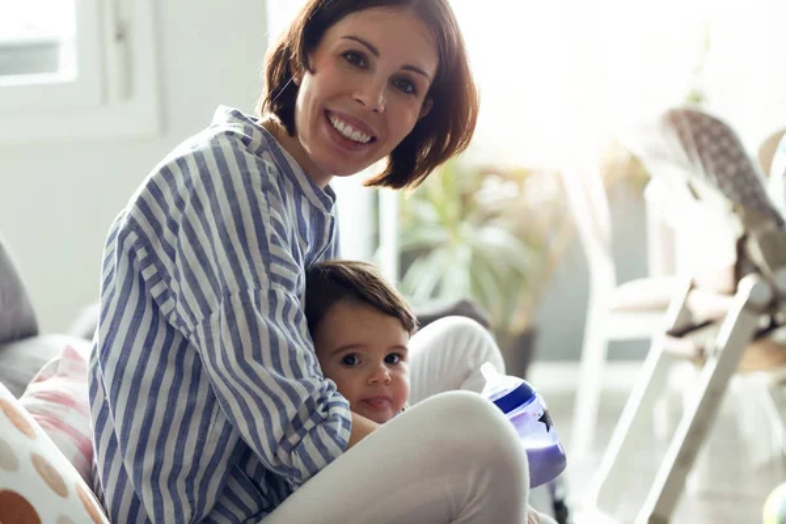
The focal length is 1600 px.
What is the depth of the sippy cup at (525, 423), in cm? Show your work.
Edges: (486, 362), (549, 482)
True size ≈ 12.9 cm
Apparent size = √((549 - 486)² + (482 - 362)²) = 136 px
Distance from the camera = focal length · true size / apparent size = 1600 · 12.9 / 136 = 151.8 cm
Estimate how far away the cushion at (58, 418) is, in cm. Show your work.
Edges: (86, 343), (90, 487)
True size ≈ 14.4 cm
Apparent size = √((90 - 86)² + (487 - 343)²) = 144 px
Distance from the camera = focal length · true size / apparent size = 1600 · 14.4 / 144 = 160.0 cm
